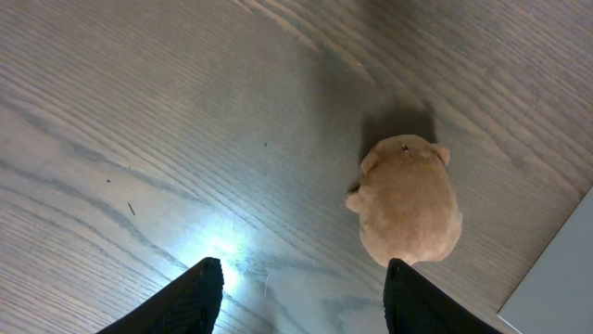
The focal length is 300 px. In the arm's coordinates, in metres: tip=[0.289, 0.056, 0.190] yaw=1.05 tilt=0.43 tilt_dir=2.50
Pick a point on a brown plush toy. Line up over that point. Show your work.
Brown plush toy: at (402, 200)
Where the gripper would land: (286, 196)
Gap right in the picture ≈ 0.083 m
Gap up in the picture ≈ 0.007 m
Picture right, in the arm's axes = (cos(yaw), sin(yaw)) = (cos(1.05), sin(1.05)) = (0.498, 0.867)
Picture up, in the arm's axes = (-sin(yaw), cos(yaw)) = (-0.867, 0.498)
Move = gap right × picture right + gap up × picture up = 0.083 × (0.498, 0.867) + 0.007 × (-0.867, 0.498) = (0.035, 0.075) m
Target = tip + move = (0.289, 0.056) + (0.035, 0.075) = (0.324, 0.131) m
Length of the move = √(0.035² + 0.075²) = 0.083 m
Already lined up (within 0.02 m)? 0.083 ≥ 0.02, so no
